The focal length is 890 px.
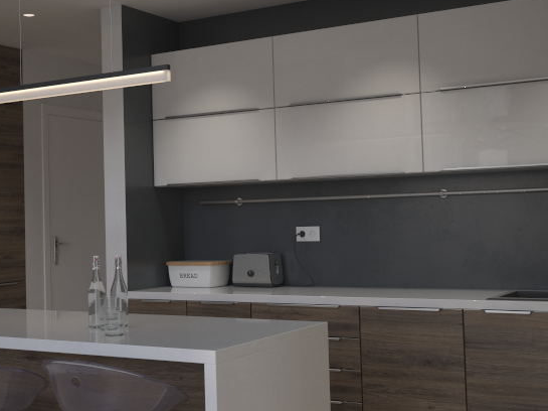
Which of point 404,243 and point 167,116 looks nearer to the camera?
point 404,243

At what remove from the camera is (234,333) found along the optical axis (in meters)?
3.05

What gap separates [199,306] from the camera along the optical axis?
15.8ft

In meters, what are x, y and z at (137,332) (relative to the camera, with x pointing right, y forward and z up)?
(-0.48, 3.12, -0.45)

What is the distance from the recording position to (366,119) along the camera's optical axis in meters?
4.67

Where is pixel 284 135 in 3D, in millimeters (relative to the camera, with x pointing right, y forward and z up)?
(53, 4887, 382)

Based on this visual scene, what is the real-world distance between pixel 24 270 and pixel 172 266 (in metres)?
1.45

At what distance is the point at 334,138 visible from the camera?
4.75 metres

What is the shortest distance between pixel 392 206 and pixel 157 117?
4.85 ft

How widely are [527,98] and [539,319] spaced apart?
104 cm

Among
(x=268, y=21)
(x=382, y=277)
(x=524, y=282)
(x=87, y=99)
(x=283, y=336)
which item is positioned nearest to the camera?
(x=283, y=336)

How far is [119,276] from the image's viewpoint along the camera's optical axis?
10.8ft

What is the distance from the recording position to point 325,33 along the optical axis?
15.7 ft

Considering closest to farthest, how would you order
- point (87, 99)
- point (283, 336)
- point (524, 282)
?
point (283, 336)
point (524, 282)
point (87, 99)

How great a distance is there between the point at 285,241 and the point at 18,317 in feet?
6.36

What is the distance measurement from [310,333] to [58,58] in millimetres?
4071

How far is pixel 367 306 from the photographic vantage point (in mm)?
4365

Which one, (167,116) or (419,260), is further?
(167,116)

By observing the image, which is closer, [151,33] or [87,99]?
[151,33]

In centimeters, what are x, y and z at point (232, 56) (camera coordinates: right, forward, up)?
(-23, 504, 84)

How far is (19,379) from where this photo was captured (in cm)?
294

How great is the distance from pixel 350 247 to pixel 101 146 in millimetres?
2726

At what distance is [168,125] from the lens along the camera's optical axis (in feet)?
17.2
